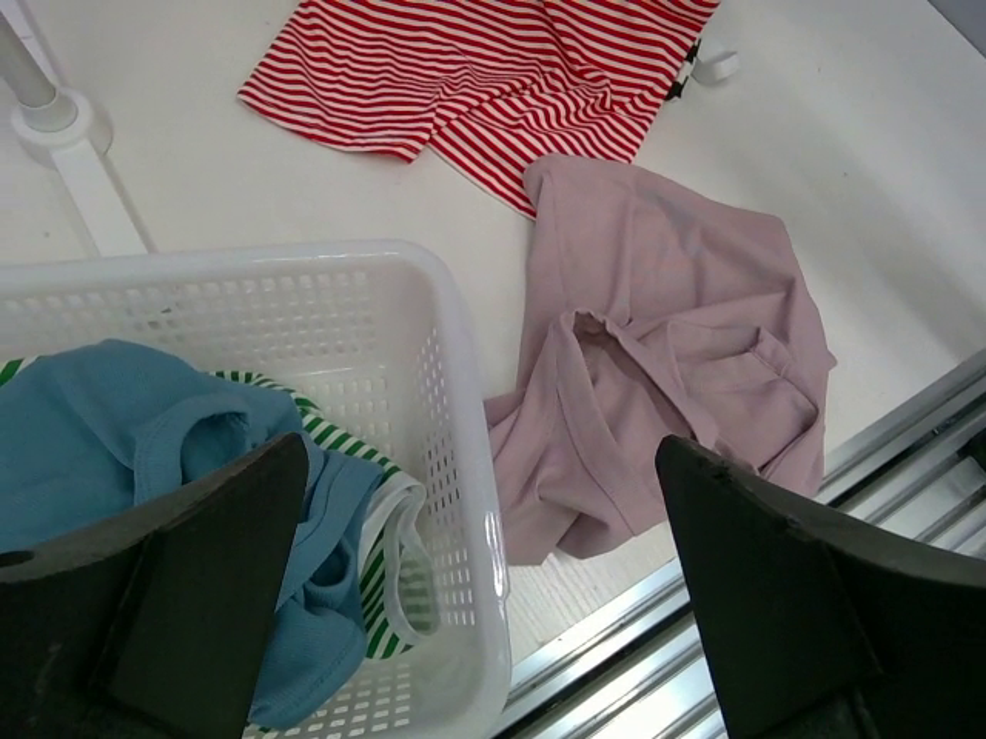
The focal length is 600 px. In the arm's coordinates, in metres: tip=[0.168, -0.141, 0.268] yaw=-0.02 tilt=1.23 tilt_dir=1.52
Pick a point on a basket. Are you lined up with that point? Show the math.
Basket: at (464, 401)
Spot straight below the gripper: (455, 530)
Error right in the image ~ 0.002 m
Error up in the image ~ 0.065 m
Image right, in the arm's axes = (cos(yaw), sin(yaw)) = (cos(-0.02), sin(-0.02)) = (1.000, -0.020)
Image up, in the arm's axes = (-sin(yaw), cos(yaw)) = (0.020, 1.000)
Move = error right * image right + error up * image up = 0.002 * (1.000, -0.020) + 0.065 * (0.020, 1.000) = (0.003, 0.065) m
New position = tip + move = (0.168, -0.141) + (0.003, 0.065) = (0.171, -0.076) m
Distance to move = sqrt(0.003**2 + 0.065**2) = 0.065 m
Lined up (within 0.02 m)? 0.065 >= 0.02, so no
